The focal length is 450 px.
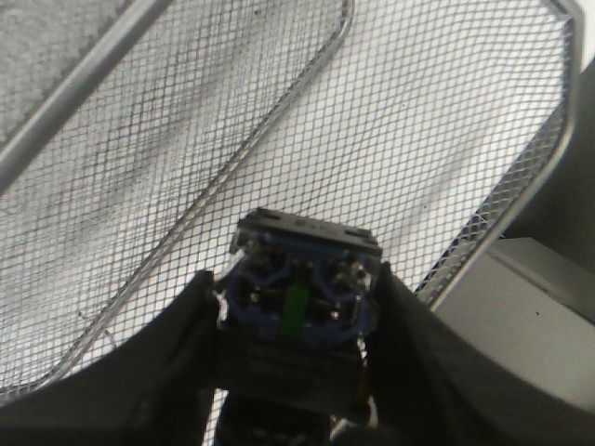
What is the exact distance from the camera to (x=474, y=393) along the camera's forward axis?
0.069 metres

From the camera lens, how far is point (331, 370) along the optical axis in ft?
0.339

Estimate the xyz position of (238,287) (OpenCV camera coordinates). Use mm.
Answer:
(-14, 20, 107)

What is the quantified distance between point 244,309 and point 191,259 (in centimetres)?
16.1

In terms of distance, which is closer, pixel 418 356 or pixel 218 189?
pixel 418 356

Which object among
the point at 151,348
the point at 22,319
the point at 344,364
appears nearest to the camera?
the point at 151,348

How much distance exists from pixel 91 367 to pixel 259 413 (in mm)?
49

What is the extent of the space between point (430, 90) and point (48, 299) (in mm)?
246

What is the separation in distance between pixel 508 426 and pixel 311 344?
5.0 cm

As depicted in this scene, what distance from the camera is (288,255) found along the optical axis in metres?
0.108

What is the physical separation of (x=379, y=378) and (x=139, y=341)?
0.177 feet

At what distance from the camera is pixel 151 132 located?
247mm

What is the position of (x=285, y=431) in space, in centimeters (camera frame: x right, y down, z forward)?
(-0.3, 5.4, 10.8)

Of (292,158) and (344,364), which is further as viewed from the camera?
(292,158)

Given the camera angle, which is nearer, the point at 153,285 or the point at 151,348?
the point at 151,348

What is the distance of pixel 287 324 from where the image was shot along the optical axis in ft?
0.341

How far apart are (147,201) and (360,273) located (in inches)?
6.96

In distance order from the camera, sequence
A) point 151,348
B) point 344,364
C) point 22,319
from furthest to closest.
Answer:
point 22,319 → point 344,364 → point 151,348

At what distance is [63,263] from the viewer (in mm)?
252

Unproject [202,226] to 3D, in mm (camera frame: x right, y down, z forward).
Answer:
(-55, 14, 258)

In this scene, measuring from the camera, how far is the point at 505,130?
0.274 metres

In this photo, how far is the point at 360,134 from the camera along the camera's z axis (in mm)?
266

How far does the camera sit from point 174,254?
0.258 meters
